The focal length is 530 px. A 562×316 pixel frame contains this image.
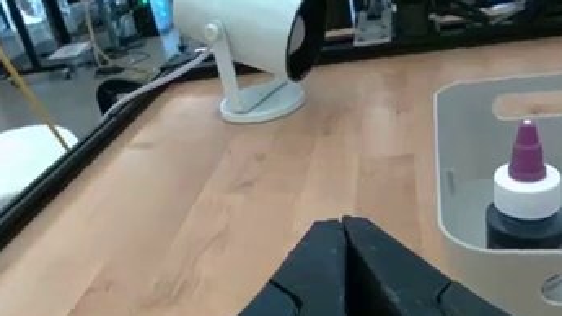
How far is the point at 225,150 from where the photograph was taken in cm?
56.7

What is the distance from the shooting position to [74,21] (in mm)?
4364

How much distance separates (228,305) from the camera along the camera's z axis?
1.161ft

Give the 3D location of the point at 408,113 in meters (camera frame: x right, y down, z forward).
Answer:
(0.135, -0.048, 0.559)

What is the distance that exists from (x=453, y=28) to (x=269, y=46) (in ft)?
1.049

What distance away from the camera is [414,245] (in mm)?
370

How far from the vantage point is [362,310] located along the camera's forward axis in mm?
89

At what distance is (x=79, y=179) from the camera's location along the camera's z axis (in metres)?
0.575

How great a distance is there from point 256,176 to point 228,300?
0.542 ft

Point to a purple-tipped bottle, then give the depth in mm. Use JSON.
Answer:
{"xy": [526, 193], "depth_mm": 230}

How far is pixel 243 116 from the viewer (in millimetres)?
617

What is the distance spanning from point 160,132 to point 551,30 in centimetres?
52.6

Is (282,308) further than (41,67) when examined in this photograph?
No

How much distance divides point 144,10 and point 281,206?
14.817ft

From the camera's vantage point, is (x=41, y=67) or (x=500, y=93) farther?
(x=41, y=67)

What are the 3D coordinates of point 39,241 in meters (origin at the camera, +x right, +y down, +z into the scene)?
(-0.215, 0.075, 0.475)

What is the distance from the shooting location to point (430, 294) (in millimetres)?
72

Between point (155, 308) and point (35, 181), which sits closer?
point (155, 308)
